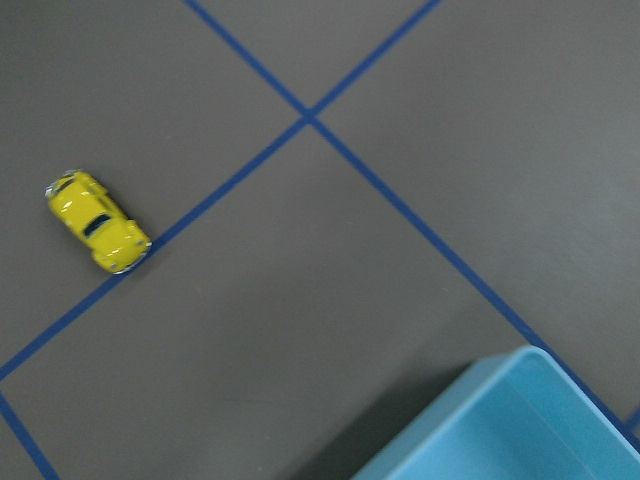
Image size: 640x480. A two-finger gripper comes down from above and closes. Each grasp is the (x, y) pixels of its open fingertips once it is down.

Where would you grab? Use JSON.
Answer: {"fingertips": [[72, 244], [127, 198]]}

